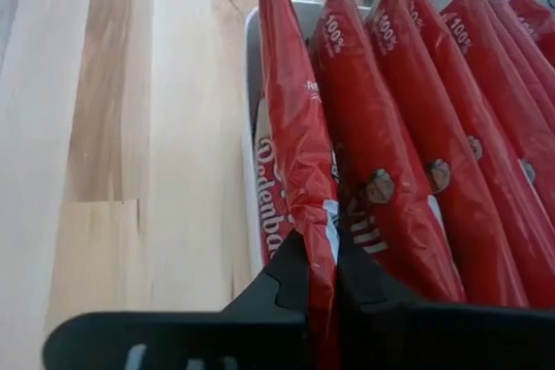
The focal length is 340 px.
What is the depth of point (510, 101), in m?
0.116
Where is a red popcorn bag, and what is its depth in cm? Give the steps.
Position in the image: (366, 127)
Edge pixels: (346, 169), (412, 144)
Size in pixels = sqrt((412 - 346)^2 + (169 - 144)^2) = 71 px
True size: about 2.1 cm
Distance from the camera = focal length * true size / size in pixels = 340 * 2.1 / 71 = 10.1 cm
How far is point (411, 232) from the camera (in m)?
0.093
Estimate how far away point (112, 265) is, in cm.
16.2
